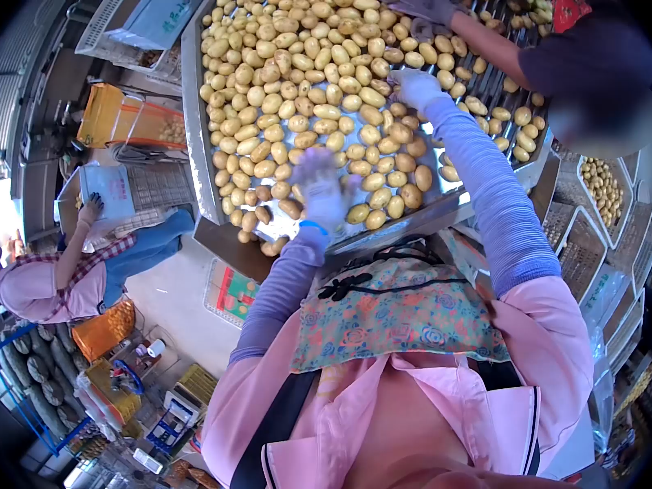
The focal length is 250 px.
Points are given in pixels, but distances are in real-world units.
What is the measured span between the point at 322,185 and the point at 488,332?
1.254 ft

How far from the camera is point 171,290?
5.825ft

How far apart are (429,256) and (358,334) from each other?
264 millimetres

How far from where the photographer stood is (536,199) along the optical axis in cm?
68.2

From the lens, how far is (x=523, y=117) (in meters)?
0.384

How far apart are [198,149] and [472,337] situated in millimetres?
639

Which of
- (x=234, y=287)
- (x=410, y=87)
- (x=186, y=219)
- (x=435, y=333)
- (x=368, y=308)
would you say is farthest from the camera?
(x=186, y=219)

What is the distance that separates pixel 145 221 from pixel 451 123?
5.877 feet

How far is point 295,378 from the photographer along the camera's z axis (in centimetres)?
22.2

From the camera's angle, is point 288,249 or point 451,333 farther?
point 288,249

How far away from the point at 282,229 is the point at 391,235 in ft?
0.845

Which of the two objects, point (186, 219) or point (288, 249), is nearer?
point (288, 249)

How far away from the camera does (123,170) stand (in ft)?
2.914

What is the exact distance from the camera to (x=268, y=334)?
33.7 cm

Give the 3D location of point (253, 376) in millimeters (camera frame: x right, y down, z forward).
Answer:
(-75, 138, 227)

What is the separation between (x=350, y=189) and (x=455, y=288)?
0.936ft

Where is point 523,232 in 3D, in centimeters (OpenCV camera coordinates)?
(23.2, -1.4, 22.7)

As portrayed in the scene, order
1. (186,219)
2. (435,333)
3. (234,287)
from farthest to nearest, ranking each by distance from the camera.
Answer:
(186,219) → (234,287) → (435,333)

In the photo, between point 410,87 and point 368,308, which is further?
point 410,87

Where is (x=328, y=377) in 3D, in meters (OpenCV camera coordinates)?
(0.003, 0.122, 0.207)

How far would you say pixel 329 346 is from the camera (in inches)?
9.32

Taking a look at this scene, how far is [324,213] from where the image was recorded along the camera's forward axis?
0.462m

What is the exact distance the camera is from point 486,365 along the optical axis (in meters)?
0.170
